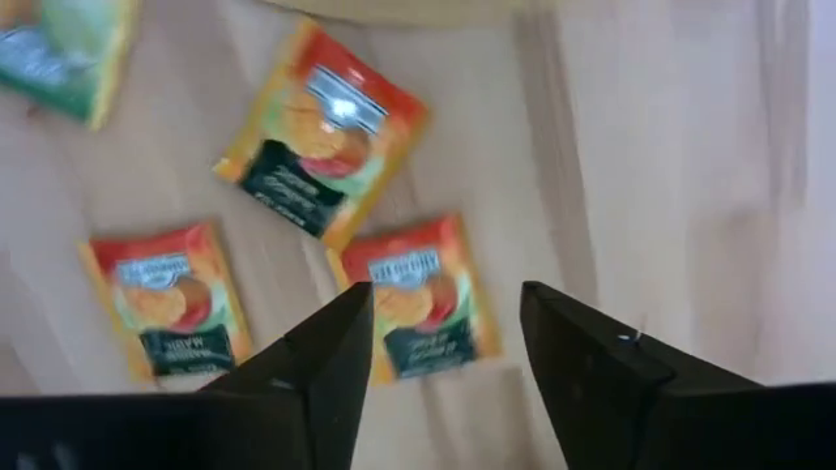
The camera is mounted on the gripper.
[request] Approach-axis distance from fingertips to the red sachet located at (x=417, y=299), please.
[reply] Around 3.3 inches forward.
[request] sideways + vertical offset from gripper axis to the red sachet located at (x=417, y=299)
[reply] Move 0.4 inches left and 1.8 inches down.
